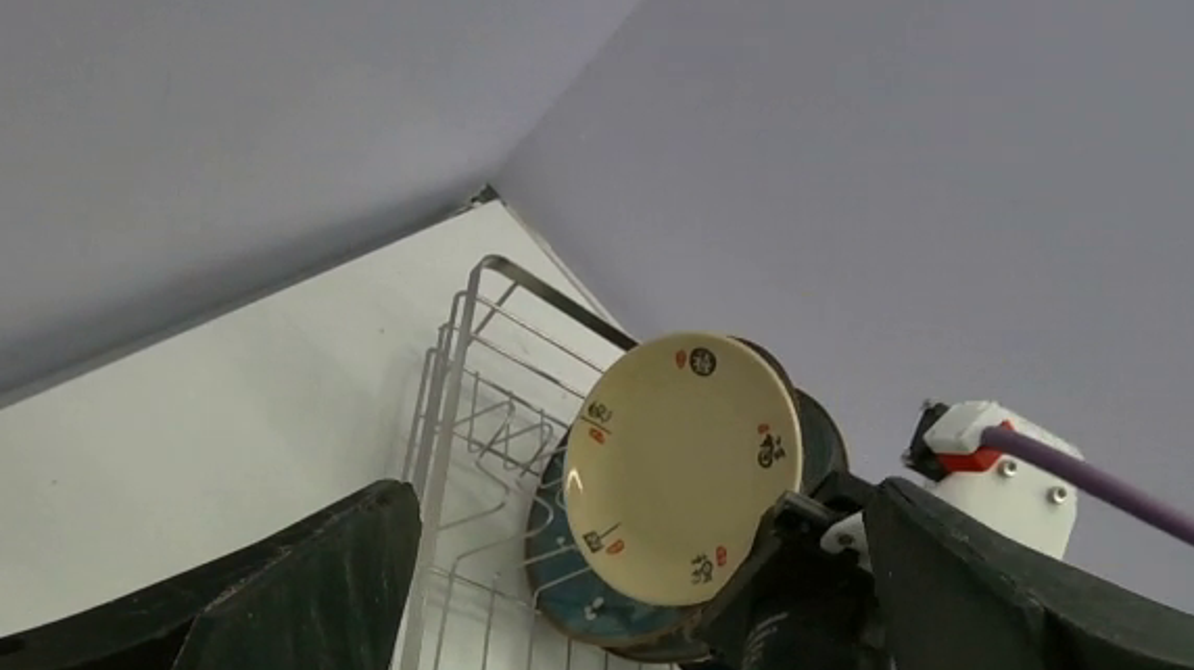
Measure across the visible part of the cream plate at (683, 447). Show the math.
Actual size ~ 14.8 cm
Edge pixels: (593, 570), (759, 355)
Size in the image = sqrt((759 - 593)**2 + (570 - 355)**2) = 272 px
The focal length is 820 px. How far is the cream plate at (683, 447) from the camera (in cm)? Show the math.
Distance = focal length * actual size / size in the image = 820 * 14.8 / 272 = 44.6 cm
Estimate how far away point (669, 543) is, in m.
0.44
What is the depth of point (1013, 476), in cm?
24.7
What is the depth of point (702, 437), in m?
0.46
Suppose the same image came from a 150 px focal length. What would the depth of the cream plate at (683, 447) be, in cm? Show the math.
Distance = focal length * actual size / size in the image = 150 * 14.8 / 272 = 8.2 cm
